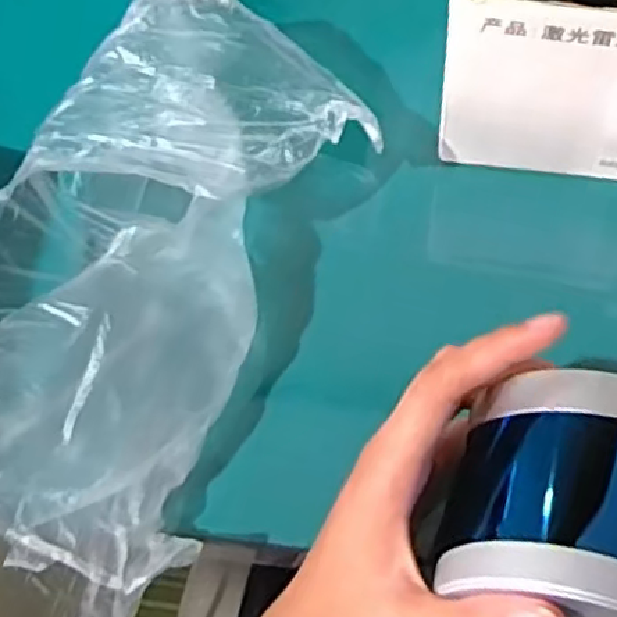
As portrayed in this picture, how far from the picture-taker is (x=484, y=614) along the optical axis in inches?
10.70

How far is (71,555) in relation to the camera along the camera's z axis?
35.6 cm

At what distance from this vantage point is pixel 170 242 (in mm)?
375

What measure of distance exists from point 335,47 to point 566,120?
0.149 m

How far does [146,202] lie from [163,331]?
8.1 cm

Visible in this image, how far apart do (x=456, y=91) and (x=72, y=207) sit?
212mm

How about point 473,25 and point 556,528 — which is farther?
point 473,25

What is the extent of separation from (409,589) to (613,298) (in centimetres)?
32.1

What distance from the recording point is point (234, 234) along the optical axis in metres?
0.428

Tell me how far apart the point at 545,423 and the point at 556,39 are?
0.515 feet

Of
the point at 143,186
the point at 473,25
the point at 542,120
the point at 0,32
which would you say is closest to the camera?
the point at 473,25

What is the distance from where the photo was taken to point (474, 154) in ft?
1.417

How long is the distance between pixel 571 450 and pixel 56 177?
0.954ft

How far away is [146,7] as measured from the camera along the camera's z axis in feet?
1.368

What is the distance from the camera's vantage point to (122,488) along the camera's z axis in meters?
0.380

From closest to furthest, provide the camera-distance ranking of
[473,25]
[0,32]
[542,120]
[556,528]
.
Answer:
[556,528], [473,25], [542,120], [0,32]

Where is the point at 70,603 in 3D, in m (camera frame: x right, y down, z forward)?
(-0.094, 0.115, 0.351)

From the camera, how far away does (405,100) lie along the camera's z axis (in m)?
0.469

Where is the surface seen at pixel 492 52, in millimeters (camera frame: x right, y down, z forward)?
(80, -111, 354)

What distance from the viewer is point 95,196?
463mm

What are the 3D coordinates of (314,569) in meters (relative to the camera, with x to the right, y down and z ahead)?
(0.003, 0.096, 0.328)

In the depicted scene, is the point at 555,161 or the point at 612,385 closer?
the point at 612,385

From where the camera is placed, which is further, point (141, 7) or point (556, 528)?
point (141, 7)
